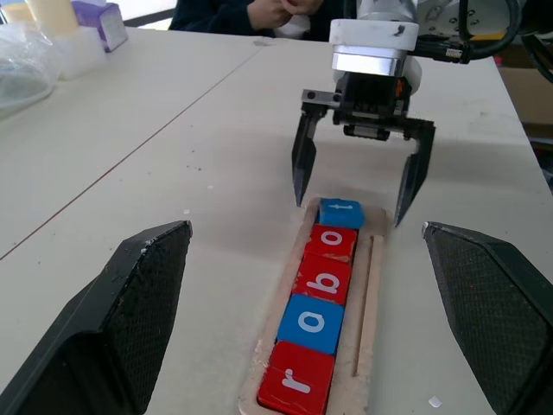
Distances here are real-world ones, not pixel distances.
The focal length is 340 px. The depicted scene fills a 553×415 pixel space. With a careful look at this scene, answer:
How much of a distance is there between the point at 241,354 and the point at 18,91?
16.20 inches

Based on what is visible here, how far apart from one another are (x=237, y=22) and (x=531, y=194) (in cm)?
71.9

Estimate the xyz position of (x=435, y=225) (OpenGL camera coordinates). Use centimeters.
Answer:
(4.5, -0.4, -9.4)

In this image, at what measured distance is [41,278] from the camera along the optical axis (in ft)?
0.695

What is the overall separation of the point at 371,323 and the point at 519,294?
0.436 feet

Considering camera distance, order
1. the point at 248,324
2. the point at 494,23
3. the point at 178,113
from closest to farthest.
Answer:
the point at 248,324
the point at 494,23
the point at 178,113

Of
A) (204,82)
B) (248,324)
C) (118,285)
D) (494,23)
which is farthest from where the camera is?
(204,82)

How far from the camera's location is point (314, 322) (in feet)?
0.605

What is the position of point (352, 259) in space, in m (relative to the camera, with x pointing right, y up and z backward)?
(0.052, -0.031, -0.224)

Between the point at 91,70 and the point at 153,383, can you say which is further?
the point at 91,70

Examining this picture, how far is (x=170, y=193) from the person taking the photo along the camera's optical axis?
28.0cm

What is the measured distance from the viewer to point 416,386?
0.164 m

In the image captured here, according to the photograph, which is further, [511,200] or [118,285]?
[511,200]

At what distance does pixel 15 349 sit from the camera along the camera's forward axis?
17.6 centimetres

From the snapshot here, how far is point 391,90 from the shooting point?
0.228 meters

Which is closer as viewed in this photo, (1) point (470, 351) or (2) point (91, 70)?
(1) point (470, 351)

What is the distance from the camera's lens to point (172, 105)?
406mm

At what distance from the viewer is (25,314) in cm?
19.3

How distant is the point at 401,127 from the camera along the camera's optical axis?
0.238 meters

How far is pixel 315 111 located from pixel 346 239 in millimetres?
98

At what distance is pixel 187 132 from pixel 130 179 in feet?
0.298

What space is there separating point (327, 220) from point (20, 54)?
0.418 m

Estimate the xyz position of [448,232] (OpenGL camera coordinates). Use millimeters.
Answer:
(45, -5, -87)
